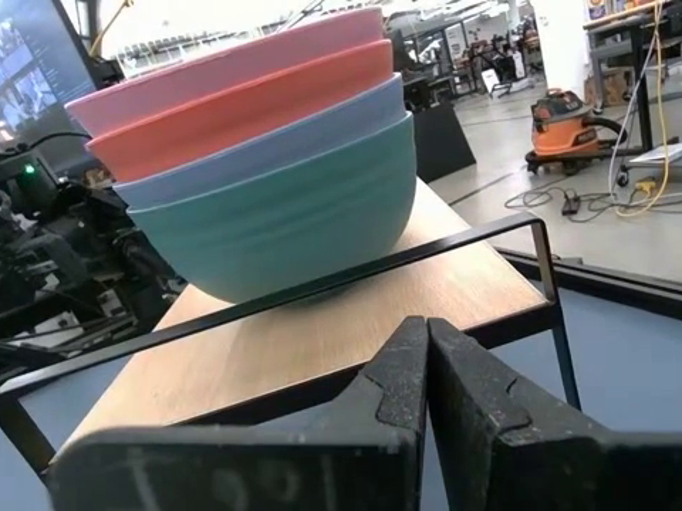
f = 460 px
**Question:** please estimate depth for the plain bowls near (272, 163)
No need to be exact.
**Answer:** Somewhere near 0.19 m.

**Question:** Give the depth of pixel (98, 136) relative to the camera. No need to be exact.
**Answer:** Roughly 0.19 m from the viewpoint.

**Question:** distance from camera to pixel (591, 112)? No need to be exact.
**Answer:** About 4.07 m.

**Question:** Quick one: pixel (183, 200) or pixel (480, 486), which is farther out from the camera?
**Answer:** Pixel (183, 200) is deeper.

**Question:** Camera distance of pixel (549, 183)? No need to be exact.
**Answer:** Somewhere near 3.88 m.

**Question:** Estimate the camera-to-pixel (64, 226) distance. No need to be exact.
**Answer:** About 0.61 m.

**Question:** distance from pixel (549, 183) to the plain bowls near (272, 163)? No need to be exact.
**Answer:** Somewhere around 4.18 m.

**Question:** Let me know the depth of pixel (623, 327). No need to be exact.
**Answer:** It's 0.38 m away.

